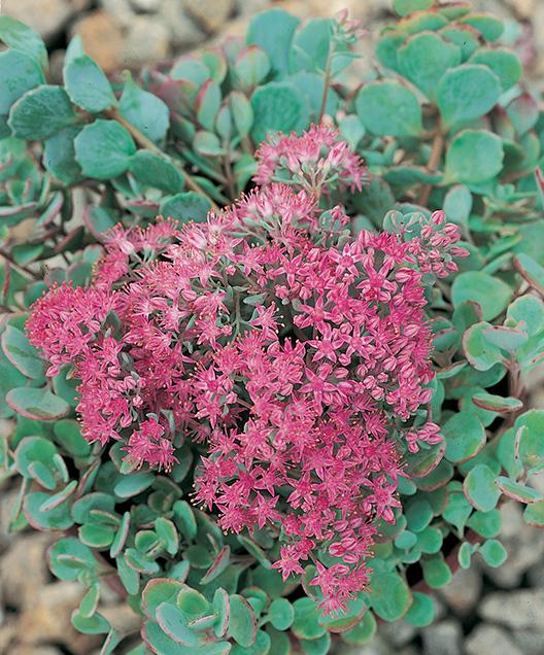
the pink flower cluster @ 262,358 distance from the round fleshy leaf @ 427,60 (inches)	5.4
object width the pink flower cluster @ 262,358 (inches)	4.1
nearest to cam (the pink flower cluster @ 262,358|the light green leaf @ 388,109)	pink flower cluster
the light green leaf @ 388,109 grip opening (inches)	0.7
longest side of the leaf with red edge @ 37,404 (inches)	0.7
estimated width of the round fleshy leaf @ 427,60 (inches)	0.7
